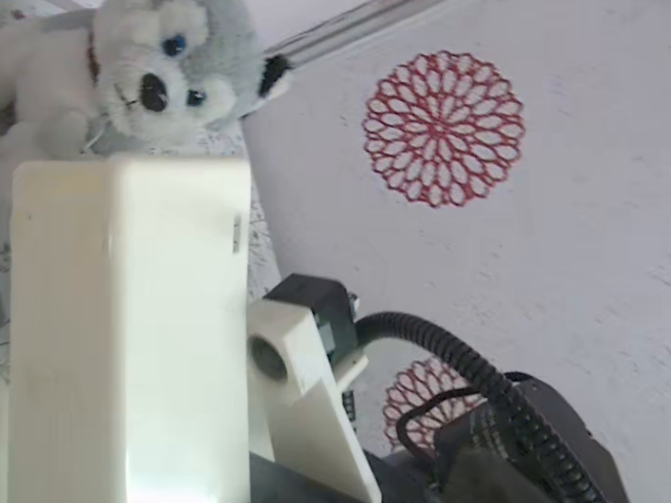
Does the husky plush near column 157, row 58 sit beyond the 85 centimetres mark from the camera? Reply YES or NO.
NO.
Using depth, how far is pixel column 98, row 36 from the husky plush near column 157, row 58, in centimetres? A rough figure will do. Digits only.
6
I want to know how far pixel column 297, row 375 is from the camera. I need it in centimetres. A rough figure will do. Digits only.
24
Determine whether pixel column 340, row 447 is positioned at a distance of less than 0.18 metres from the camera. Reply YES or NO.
NO.
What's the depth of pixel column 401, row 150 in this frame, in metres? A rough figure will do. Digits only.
0.95
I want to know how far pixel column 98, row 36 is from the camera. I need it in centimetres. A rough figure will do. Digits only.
37
